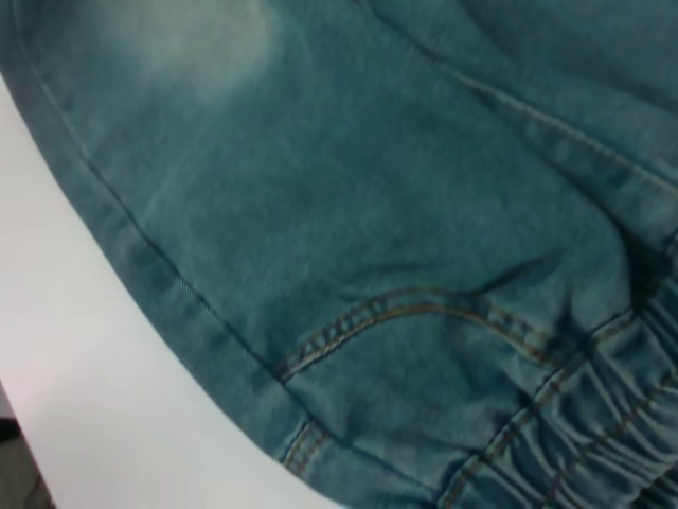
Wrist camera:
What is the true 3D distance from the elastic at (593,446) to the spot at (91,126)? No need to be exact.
30 centimeters
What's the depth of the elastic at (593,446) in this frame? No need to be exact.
22 centimeters
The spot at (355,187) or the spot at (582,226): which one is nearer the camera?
the spot at (582,226)
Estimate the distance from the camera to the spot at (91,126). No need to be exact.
36 centimeters
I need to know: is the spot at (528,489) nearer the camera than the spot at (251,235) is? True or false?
true
